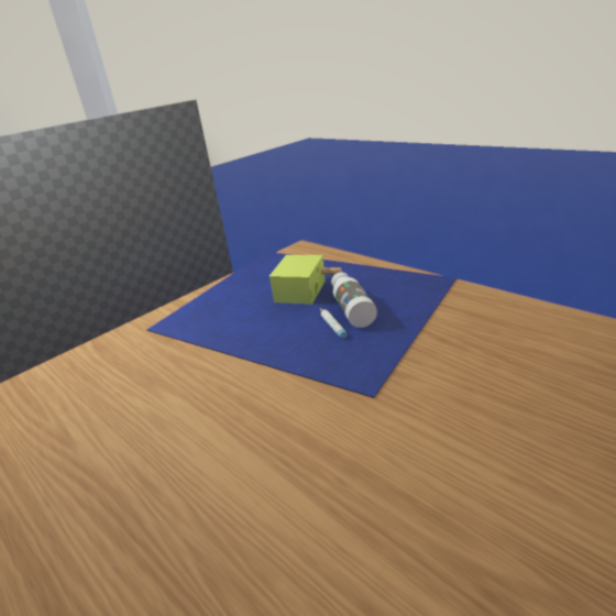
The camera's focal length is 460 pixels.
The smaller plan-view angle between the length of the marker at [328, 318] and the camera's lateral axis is 69 degrees.
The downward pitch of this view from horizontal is 29 degrees.
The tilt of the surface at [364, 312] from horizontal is 90 degrees.
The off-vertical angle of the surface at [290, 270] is 90 degrees.
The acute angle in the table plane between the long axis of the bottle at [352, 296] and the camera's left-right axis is 78 degrees.
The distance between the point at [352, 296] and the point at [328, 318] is 5 centimetres.
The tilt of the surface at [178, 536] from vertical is 90 degrees.
